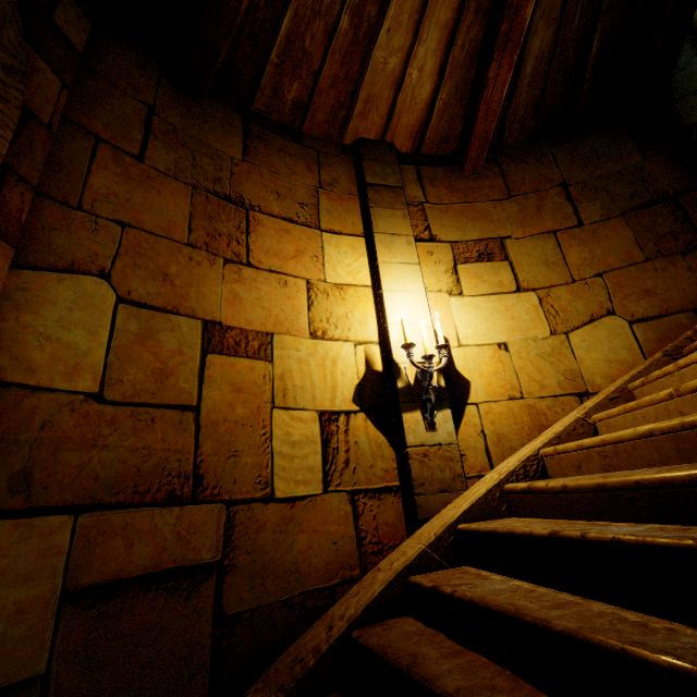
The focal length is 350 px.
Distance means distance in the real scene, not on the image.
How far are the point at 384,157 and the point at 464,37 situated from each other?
131 centimetres

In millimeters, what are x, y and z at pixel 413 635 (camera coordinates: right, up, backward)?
(343, -1517, -1843)

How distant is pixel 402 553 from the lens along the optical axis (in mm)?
2377

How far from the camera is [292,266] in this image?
333cm

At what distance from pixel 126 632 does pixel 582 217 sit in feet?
17.4

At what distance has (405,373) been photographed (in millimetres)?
3125

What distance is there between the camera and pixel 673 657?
3.16 feet

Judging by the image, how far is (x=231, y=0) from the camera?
2729 mm

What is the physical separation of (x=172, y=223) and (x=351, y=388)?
1.97m

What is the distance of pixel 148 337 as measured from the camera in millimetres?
2324

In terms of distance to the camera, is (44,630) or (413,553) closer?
(44,630)

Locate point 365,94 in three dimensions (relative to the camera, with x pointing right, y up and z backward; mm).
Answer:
(187, 2816, -3859)

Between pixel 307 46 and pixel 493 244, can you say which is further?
pixel 493 244

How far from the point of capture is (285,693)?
68.3 inches

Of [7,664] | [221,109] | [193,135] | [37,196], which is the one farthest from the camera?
[221,109]

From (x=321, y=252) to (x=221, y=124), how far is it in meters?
1.62

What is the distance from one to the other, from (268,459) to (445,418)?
60.4 inches

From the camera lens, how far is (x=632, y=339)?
11.2 feet

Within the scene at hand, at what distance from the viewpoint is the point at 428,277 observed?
3814 mm

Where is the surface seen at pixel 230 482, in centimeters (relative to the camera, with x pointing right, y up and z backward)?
(-79, -90, -232)

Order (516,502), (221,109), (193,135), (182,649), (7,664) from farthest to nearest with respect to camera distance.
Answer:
1. (221,109)
2. (193,135)
3. (516,502)
4. (182,649)
5. (7,664)

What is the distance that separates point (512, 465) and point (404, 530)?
0.98m

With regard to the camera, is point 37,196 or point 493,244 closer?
point 37,196
